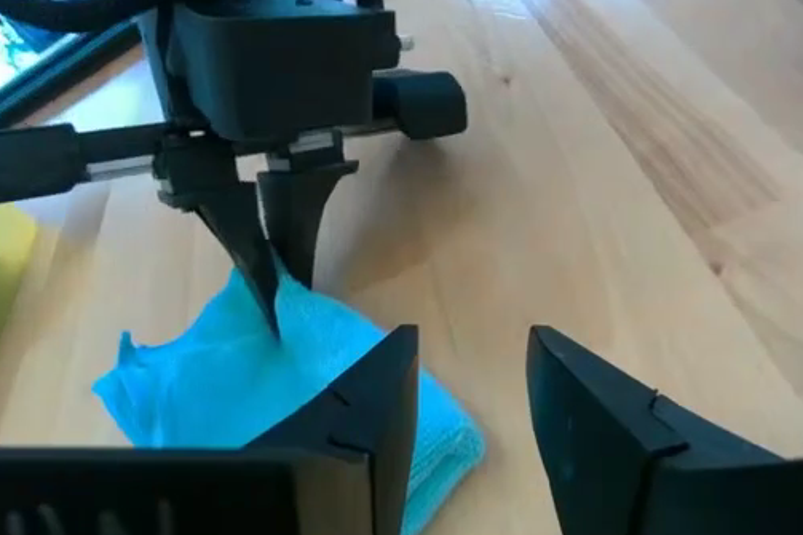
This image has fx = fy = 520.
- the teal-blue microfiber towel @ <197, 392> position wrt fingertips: 109 millimetres to the left, then 71 millimetres down, then 90 millimetres forward.
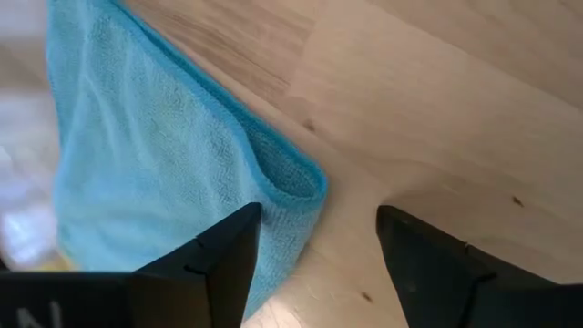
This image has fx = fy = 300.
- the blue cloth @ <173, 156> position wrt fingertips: 67 millimetres to the left, then 13 millimetres up, then 36 millimetres forward.
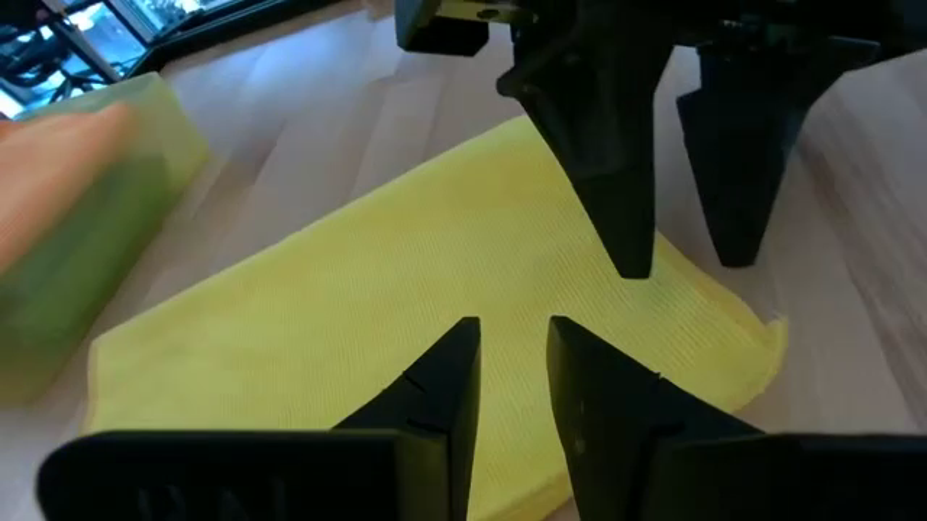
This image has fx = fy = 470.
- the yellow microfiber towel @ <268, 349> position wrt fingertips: 108 millimetres to the left, then 61 millimetres down, then 104 millimetres forward.
